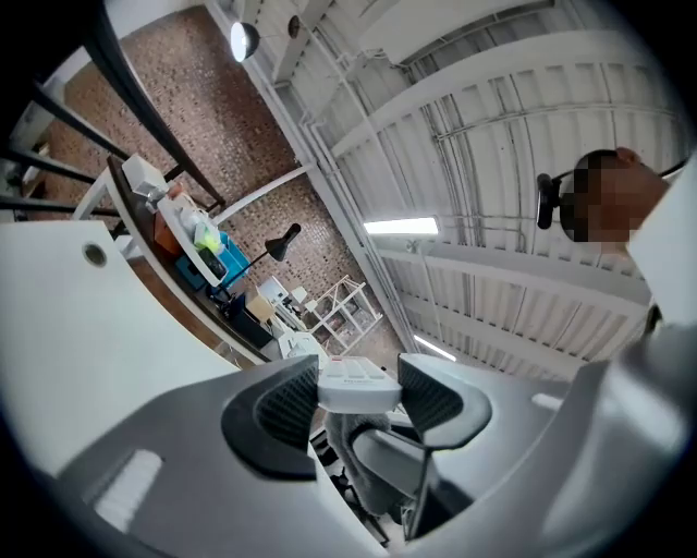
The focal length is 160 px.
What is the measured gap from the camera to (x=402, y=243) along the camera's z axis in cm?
275.3

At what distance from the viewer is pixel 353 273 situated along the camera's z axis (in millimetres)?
3483

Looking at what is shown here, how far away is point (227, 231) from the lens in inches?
82.97

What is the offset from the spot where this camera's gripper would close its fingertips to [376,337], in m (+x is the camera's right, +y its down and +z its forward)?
(0.655, 1.638, 4.190)

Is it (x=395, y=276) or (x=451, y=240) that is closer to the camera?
(x=451, y=240)

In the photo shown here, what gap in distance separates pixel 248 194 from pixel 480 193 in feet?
10.16

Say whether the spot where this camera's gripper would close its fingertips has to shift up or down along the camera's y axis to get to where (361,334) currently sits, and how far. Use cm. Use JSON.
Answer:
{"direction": "down", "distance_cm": 113.1}

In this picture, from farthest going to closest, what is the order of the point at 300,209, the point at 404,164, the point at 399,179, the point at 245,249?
the point at 300,209, the point at 245,249, the point at 399,179, the point at 404,164

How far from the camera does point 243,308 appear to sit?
61.1 cm

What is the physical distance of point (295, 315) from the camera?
2.39 meters

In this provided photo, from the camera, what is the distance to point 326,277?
3.16 metres

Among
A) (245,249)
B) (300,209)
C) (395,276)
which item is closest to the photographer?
(245,249)

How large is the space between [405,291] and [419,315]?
85.9 centimetres

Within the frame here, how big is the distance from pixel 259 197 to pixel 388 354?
5174 millimetres

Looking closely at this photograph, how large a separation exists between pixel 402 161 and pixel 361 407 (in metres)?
2.41

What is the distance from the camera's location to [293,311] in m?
2.54

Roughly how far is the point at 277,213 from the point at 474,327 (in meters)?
4.01

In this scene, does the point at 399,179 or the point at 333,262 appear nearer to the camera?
the point at 399,179

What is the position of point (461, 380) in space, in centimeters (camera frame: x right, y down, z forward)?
(4.4, 4.3, 5.3)

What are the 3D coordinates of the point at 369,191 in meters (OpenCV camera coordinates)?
(0.307, -1.453, 2.654)

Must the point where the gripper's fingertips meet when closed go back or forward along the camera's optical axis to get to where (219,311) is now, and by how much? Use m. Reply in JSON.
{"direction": "forward", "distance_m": 0.447}

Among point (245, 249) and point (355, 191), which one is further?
point (355, 191)

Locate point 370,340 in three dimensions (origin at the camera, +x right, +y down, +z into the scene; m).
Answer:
(0.505, 1.748, 4.213)

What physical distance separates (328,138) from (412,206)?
6.193ft

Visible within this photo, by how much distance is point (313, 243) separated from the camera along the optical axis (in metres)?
2.89

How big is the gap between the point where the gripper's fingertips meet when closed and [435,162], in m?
2.15

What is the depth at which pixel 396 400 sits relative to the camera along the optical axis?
0.07 m
